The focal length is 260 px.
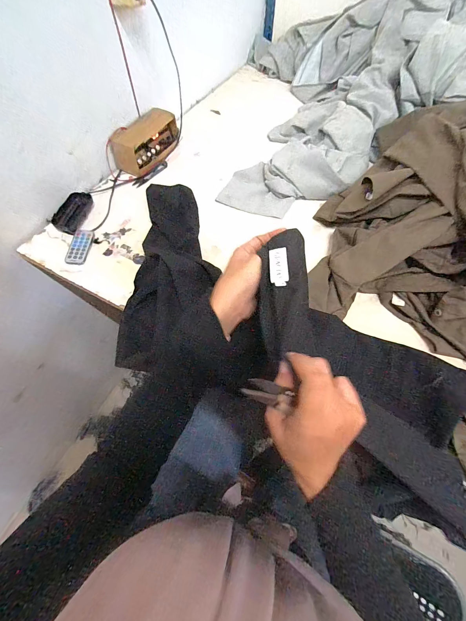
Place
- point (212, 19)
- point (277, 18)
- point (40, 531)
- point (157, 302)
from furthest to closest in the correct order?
1. point (277, 18)
2. point (212, 19)
3. point (157, 302)
4. point (40, 531)

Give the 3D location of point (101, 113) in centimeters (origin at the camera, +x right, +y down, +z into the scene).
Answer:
(-29.4, -44.2, 59.0)

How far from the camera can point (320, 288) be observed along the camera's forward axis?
0.50m

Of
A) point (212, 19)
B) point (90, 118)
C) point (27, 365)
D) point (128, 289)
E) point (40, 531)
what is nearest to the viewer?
point (40, 531)

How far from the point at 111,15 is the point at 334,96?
597 mm

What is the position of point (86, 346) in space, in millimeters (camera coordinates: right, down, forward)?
(-476, 117, 859)

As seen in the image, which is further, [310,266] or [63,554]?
[310,266]

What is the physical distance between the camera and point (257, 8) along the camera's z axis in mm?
922

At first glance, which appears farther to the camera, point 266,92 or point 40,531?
point 266,92

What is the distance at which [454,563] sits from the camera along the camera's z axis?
0.87m

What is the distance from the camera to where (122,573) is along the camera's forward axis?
0.595 ft

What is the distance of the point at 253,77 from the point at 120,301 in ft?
3.05

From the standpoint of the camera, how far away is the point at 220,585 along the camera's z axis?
19.8 centimetres

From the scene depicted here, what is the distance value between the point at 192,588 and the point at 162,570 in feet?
0.08

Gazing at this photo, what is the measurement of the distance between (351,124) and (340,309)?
527 millimetres

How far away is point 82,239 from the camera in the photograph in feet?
1.85

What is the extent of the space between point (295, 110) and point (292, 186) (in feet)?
1.30

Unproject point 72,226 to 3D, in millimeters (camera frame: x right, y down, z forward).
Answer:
(-353, -184, 580)

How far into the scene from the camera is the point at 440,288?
1.541 feet

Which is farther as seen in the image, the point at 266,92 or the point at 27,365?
the point at 266,92

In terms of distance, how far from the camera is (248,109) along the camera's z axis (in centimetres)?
84.7

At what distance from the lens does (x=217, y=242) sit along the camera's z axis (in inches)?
22.19

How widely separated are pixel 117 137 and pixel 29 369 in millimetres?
650
